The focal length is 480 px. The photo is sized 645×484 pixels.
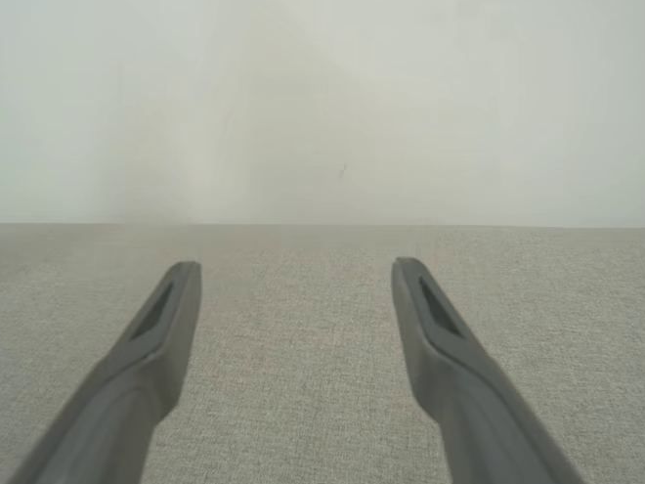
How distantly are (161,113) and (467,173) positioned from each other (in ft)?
1.23

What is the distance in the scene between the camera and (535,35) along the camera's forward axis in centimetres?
48.6

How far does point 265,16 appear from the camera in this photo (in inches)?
20.66

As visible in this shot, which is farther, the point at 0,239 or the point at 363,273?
the point at 0,239

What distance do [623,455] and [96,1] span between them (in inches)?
25.13

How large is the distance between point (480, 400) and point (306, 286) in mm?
265

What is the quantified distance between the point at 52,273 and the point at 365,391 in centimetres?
28.6

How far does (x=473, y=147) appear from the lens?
1.778 ft

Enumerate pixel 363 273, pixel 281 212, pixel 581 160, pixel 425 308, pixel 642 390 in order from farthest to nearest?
pixel 281 212
pixel 581 160
pixel 363 273
pixel 642 390
pixel 425 308

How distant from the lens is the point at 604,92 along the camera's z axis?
0.49m

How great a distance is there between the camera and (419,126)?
21.41 inches

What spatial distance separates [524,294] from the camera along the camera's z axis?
1.023 ft

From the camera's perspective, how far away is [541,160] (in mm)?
535

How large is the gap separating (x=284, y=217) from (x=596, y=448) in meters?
0.47

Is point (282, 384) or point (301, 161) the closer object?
point (282, 384)

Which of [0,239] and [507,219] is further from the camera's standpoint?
[507,219]

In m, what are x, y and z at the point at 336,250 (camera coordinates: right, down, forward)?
(0.012, 0.007, 0.390)

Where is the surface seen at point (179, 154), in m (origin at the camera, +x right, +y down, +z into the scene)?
(-0.181, -0.111, 0.611)

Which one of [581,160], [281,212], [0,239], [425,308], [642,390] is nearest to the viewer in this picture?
[425,308]

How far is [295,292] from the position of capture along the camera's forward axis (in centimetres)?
33.1

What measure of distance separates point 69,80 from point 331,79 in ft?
1.08

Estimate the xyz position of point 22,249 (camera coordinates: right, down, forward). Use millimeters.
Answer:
(-276, 7, 435)

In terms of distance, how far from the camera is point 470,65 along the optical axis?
508mm
